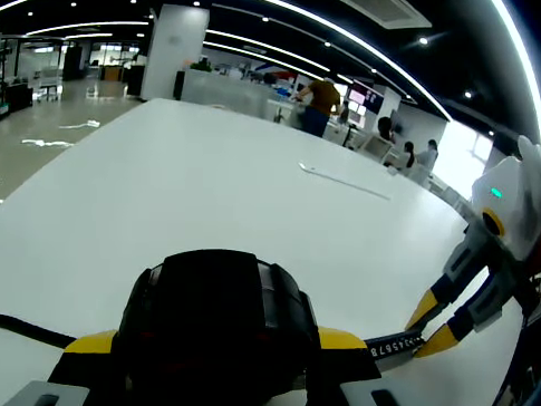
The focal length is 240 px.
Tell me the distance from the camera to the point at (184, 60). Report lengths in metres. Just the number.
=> 4.57
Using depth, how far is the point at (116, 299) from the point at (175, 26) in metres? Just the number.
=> 6.09
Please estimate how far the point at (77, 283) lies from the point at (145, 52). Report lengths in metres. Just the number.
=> 6.20
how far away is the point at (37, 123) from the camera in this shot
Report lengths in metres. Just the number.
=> 2.06
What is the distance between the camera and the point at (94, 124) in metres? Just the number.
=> 2.54
